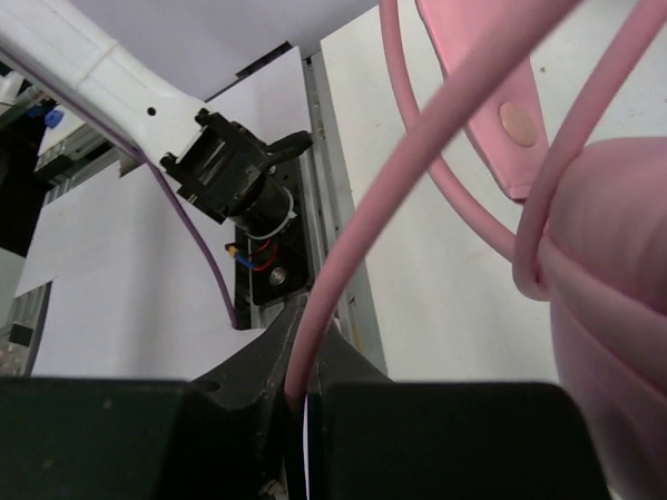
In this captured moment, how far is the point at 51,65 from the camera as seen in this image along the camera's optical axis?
317 millimetres

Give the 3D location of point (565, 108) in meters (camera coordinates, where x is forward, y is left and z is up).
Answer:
(0.377, -0.198, 0.121)

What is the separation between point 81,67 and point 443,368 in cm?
35.3

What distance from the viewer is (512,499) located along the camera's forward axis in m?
0.03

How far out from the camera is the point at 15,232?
3.951ft

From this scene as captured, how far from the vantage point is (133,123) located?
344 mm

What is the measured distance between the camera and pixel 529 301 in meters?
0.32

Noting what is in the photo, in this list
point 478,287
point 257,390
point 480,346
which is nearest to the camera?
point 257,390

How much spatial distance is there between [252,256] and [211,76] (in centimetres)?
35.6

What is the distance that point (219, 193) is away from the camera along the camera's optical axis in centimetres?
38.5

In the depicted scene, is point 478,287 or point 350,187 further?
point 350,187

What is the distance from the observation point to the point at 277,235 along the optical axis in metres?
0.46

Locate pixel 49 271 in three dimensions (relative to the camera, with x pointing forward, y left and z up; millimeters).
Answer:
(721, 480, -36)

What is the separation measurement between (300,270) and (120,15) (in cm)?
44.5

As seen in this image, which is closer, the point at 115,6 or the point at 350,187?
the point at 350,187

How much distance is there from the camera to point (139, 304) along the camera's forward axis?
1.818ft

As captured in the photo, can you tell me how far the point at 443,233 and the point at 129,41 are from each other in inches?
20.84
